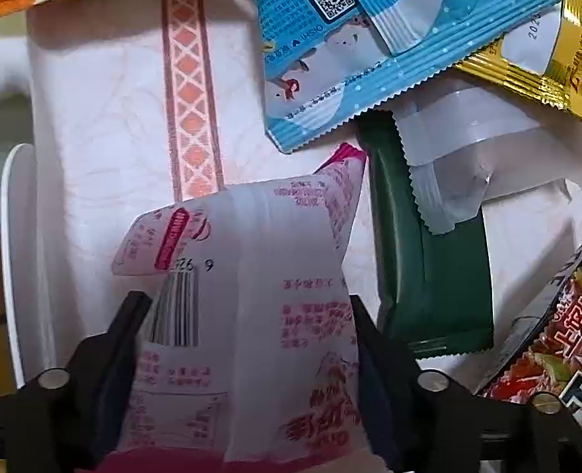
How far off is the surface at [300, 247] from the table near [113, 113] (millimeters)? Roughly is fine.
I'd say 92 millimeters.
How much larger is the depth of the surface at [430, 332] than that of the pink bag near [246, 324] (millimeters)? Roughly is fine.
It's 58 millimeters farther away.
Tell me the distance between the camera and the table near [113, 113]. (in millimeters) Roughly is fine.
It's about 131 millimeters away.
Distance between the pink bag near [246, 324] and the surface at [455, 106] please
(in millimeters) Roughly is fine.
That's roughly 98 millimeters.
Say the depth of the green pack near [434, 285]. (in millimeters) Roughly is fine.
Looks like 139 millimeters.
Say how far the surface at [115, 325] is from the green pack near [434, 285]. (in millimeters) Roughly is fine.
It's about 105 millimeters.
